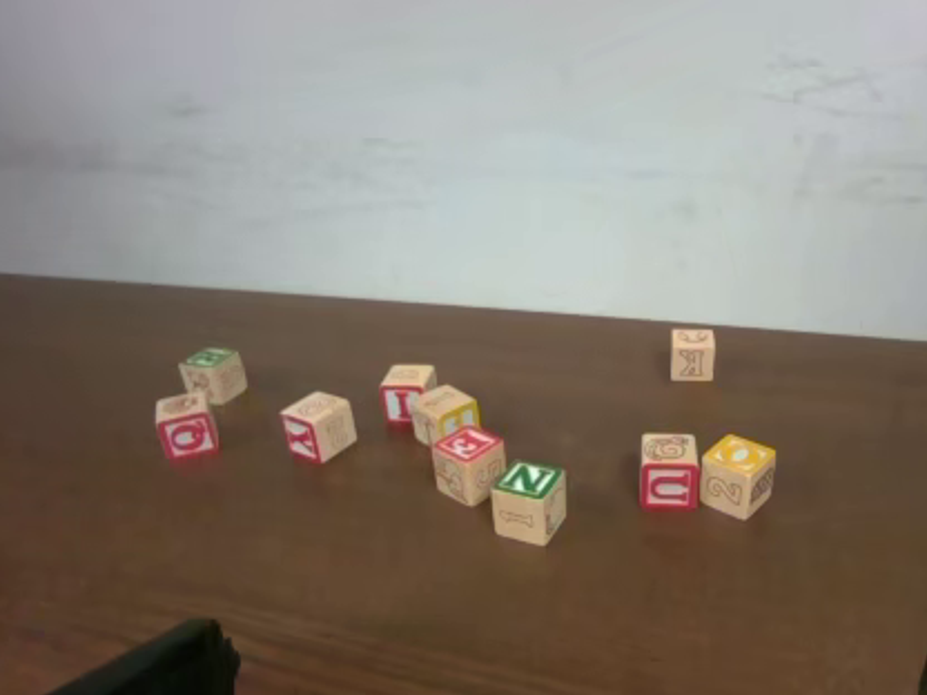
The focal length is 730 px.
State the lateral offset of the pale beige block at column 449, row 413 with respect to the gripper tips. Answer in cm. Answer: 7.8 cm left
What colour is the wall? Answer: The wall is a pale, greyish white.
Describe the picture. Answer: Ten wooden alphabet blocks with red, green and yellow markings are scattered on a brown surface in front of a pale wall, with a dark gripper tip at the lower left.
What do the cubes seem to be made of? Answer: Painted wood
